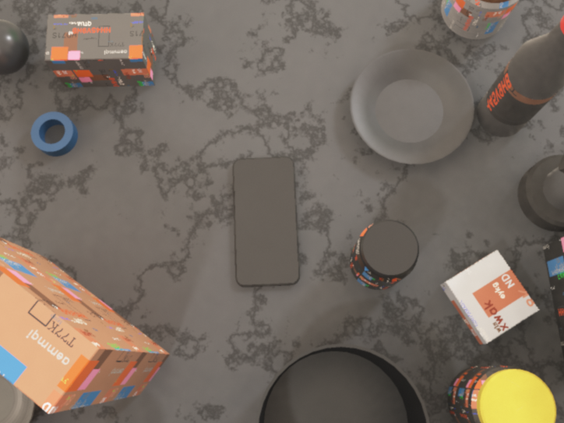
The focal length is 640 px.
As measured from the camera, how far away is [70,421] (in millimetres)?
717

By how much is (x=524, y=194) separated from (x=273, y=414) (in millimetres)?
382

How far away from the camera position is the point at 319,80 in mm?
810

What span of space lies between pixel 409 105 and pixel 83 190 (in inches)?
16.28

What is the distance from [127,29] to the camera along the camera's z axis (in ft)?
2.44

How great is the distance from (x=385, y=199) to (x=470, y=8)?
246mm

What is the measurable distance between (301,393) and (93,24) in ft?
1.60

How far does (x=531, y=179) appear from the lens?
0.74 m

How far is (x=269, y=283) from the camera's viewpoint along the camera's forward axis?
0.74 m

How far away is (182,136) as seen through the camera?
0.79m

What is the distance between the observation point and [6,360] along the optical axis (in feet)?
1.49

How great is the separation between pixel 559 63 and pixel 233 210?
387mm

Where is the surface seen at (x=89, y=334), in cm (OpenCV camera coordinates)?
(-14.5, 9.3, 48.3)

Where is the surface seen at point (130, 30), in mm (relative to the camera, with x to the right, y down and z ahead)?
(-177, -211, 744)

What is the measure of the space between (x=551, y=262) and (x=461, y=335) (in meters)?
0.13

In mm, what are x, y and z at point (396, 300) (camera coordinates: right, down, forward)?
(132, 103, 745)

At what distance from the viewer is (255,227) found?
0.76m

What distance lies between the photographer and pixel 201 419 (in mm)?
717
